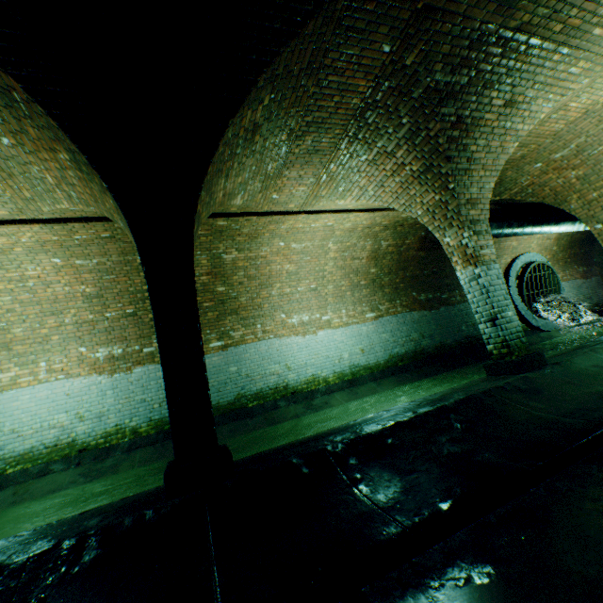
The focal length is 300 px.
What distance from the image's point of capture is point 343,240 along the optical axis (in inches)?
352

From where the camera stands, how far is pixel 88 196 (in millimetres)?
4039

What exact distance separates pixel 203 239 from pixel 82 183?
11.3ft

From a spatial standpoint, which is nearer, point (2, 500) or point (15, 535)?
point (15, 535)

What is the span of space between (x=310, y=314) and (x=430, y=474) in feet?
22.1

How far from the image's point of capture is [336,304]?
9656 mm

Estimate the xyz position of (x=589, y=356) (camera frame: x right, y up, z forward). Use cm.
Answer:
(473, -91, 495)

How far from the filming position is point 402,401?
739 centimetres

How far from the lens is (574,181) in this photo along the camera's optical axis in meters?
7.28

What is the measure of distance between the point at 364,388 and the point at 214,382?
4.23 metres

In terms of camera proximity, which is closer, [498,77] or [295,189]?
[498,77]

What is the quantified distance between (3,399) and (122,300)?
307 cm

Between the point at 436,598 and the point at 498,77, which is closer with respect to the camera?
the point at 436,598

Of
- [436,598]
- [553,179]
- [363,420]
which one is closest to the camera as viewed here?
[436,598]

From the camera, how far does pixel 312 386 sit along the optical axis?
8727mm

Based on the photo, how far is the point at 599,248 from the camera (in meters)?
14.9

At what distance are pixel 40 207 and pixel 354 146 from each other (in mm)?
5276

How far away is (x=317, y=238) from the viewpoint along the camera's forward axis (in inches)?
335

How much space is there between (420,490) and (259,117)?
14.7 ft

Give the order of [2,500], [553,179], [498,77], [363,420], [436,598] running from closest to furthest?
[436,598], [363,420], [498,77], [2,500], [553,179]

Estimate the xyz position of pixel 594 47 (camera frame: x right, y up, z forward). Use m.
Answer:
(4.21, 3.65, 4.33)

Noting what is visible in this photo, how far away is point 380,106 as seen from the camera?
4.50 m

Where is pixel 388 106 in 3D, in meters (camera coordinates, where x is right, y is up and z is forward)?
(1.30, 2.90, 4.49)
